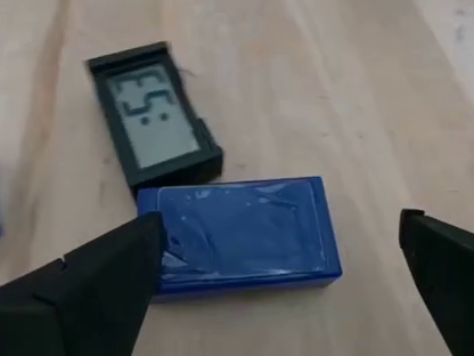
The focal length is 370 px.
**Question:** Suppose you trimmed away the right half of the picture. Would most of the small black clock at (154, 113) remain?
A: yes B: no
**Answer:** A: yes

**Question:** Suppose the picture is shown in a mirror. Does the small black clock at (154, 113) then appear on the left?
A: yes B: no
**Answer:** B: no

